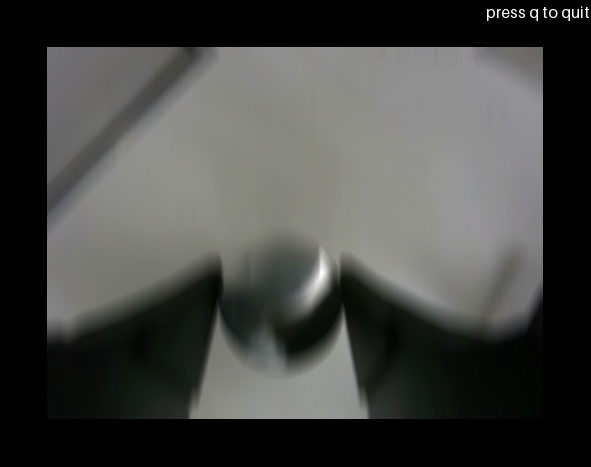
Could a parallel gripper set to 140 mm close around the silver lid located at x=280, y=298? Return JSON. {"result": true}
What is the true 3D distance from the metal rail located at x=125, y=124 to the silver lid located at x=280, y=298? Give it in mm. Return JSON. {"result_mm": 307}
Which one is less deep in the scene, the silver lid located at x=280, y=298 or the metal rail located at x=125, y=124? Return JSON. {"result": "silver lid"}
